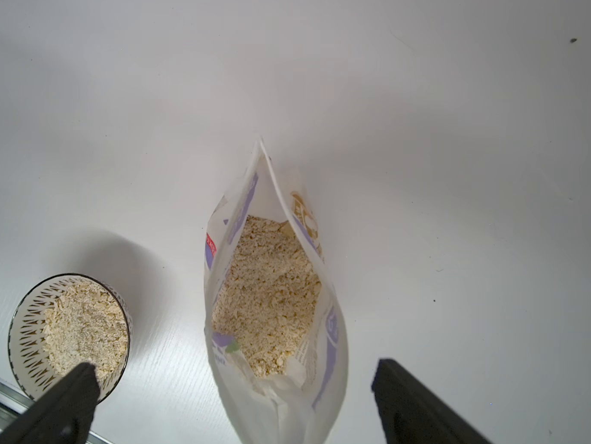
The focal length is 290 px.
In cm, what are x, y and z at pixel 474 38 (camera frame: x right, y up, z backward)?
(19.8, 19.5, -37.1)

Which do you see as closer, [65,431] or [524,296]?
[65,431]

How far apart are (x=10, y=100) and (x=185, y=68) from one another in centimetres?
21.5

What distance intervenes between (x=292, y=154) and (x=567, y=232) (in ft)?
0.97

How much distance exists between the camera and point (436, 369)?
1.091 feet

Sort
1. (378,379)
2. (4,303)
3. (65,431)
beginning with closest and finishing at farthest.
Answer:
(65,431) < (378,379) < (4,303)

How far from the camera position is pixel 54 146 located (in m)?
0.29

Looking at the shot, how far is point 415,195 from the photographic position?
1.132ft

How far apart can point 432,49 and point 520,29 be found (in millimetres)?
101

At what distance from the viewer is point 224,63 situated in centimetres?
32.6

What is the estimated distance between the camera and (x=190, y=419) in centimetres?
29.2

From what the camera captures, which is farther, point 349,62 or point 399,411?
point 349,62

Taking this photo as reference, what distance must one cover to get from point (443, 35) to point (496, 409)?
377mm

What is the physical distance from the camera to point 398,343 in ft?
1.08

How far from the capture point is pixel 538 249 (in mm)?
359

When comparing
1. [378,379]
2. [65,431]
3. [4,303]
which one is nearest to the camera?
[65,431]

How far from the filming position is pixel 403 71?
1.167ft

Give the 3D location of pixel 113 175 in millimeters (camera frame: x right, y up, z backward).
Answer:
(-208, 50, -296)

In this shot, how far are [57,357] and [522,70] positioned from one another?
0.57 m

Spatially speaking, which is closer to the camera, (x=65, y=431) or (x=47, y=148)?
(x=65, y=431)

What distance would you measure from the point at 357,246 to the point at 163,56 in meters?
0.30

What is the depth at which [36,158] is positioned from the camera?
284 mm

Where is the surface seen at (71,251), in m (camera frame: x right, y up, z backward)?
(-0.251, -0.031, -0.283)
